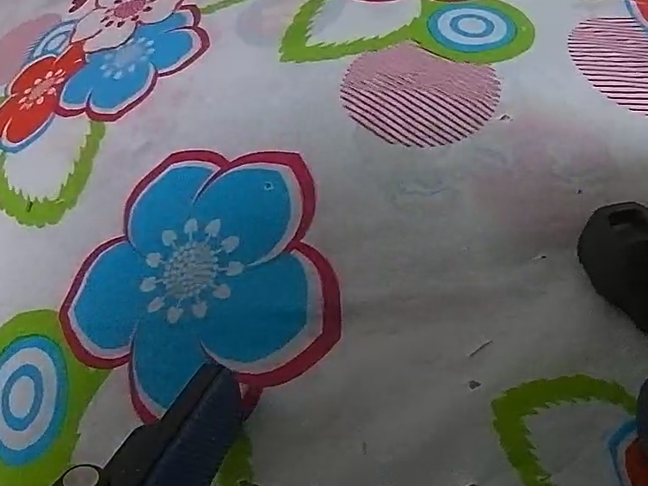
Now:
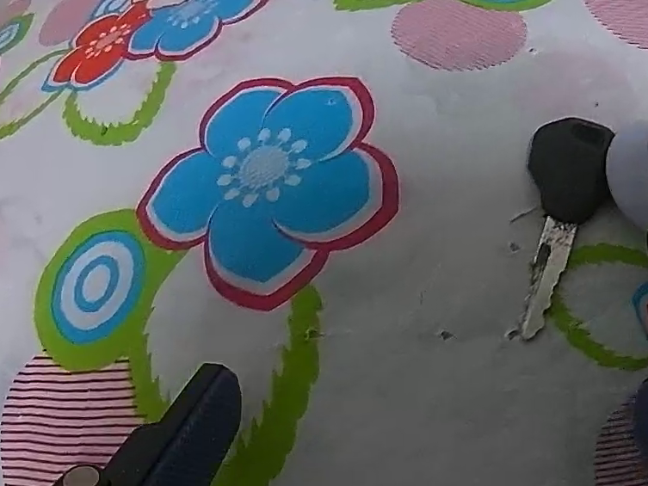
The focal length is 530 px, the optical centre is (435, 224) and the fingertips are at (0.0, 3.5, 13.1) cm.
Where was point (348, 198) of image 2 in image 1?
[284, 317]
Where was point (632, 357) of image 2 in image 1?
out of view
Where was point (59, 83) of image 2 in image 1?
out of view
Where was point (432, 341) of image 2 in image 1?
out of view
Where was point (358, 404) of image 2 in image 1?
out of view
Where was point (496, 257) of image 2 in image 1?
[452, 396]
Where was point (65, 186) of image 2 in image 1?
out of view
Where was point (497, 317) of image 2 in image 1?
[452, 470]
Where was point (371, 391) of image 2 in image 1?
out of view
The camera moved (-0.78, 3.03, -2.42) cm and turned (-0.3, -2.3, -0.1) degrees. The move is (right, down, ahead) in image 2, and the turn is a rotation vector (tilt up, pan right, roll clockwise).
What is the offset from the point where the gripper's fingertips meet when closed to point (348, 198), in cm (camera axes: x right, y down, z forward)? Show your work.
Match in image 1: (284, 317)
Lens distortion: small
Without the rotation = (284, 317) rotated by (0.3, 2.3, 0.1) degrees = (307, 313)
Shift in y = 313 - 198 = 115 px
Pixels from centre = 313 - 224 = 89 px
Depth = (focal length × move down - pixels from centre × move ahead) / shift = (530 × 3.03 - 89 × (-2.42)) / 115 = (1605.9 - (-215.38)) / 115 = 1821.28 / 115 = 15.8 cm
Right of the camera = (x - centre x) × depth / focal length = (348 - 435) × 15.8 / 530 = -2.6 cm
Down from the camera = (y - centre y) × depth / focal length = (198 - 224) × 15.8 / 530 = -0.8 cm
From the fingertips = (right, down, depth) - fingertips = (-2.6, -0.8, 15.8) - (0.0, 3.5, 13.1) = (-2.6, -4.3, 2.7) cm
If I closed now, would that point be between the fingertips? no
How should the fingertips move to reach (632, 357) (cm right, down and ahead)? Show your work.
Match in image 1: out of view, so can't triangulate
Depth by eye ≈ 12.2 cm
Right of the camera ≈ 4.9 cm
Down from the camera ≈ 3.3 cm
From the fingertips = (right, down, depth) - fingertips = (4.9, 3.3, 12.2) - (0.0, 3.5, 13.1) = (4.9, -0.2, -0.9) cm
If I closed now, would that point be between the fingertips? maybe
